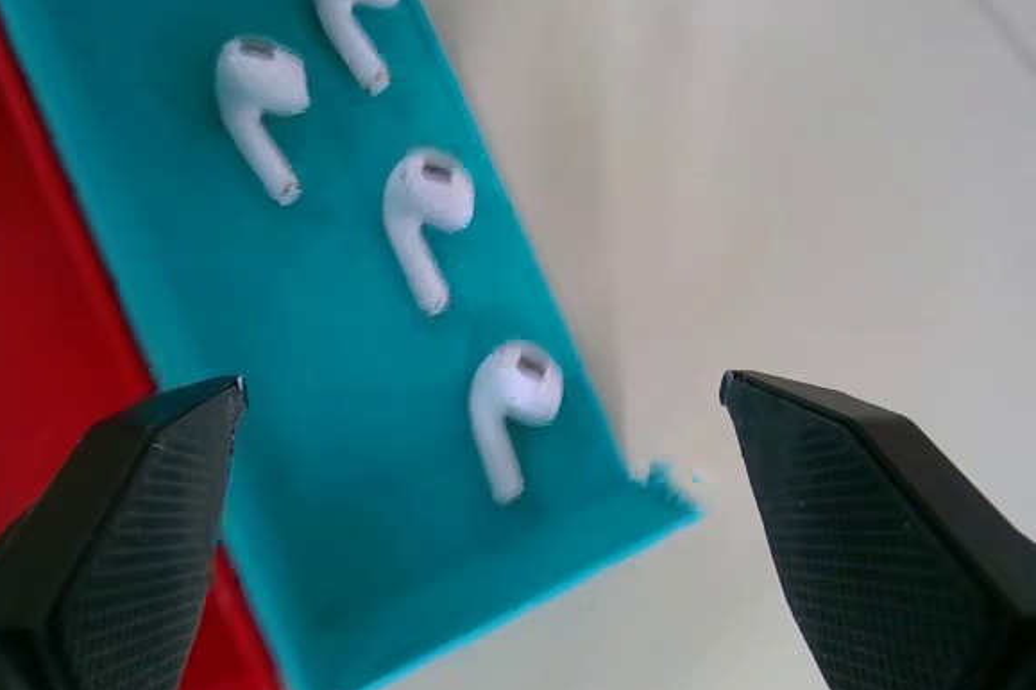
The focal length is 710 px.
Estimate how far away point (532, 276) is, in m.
0.19
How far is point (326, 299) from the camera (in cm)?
18.4
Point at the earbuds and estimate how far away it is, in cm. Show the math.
Position in the image: (423, 202)
Edge pixels: (406, 278), (442, 153)
Size in pixels = √((442 - 406)² + (278 - 153)²) = 130 px
Real size ≈ 3.3 cm
Distance from the camera = focal length · real size / size in pixels = 710 · 3.3 / 130 = 18.0 cm
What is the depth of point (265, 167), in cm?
17.8
